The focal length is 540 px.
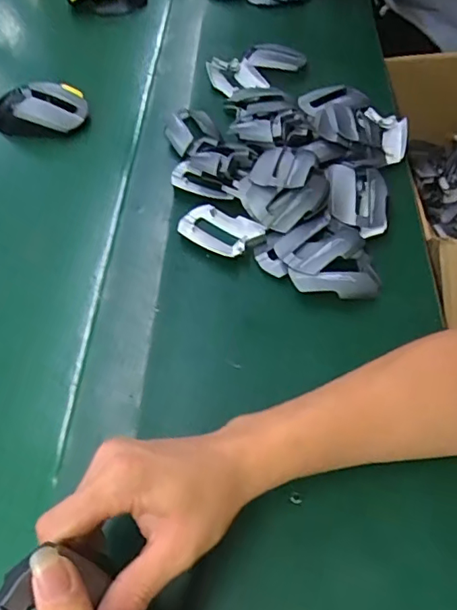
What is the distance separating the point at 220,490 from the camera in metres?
0.294

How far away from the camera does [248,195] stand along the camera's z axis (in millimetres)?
504

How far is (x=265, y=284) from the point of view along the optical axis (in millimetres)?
480

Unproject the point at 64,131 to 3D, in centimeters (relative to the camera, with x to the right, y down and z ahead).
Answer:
(-18.9, -20.0, 61.8)

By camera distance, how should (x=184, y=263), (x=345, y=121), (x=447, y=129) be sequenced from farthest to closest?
1. (x=447, y=129)
2. (x=345, y=121)
3. (x=184, y=263)

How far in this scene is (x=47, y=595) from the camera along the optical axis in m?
0.229

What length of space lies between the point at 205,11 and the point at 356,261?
497 mm

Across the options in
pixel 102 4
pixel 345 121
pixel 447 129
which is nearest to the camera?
pixel 345 121

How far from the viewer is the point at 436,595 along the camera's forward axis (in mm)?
345

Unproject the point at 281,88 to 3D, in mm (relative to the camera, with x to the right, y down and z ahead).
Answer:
(64, -264, 651)

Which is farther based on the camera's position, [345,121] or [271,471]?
[345,121]

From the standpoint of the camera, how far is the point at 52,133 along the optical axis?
61.7 centimetres

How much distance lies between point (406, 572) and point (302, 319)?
0.662 feet

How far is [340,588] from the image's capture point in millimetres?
341

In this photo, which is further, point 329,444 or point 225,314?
point 225,314

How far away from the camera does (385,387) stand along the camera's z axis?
35.3 centimetres

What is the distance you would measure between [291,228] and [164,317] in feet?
0.484

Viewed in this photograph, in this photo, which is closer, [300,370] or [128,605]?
[128,605]

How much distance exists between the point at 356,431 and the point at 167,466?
128 millimetres

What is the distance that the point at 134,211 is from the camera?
1.773ft

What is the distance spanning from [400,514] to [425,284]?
0.709 feet

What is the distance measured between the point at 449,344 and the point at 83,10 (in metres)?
0.719

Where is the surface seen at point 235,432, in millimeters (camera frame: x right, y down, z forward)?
(4, 79, 333)
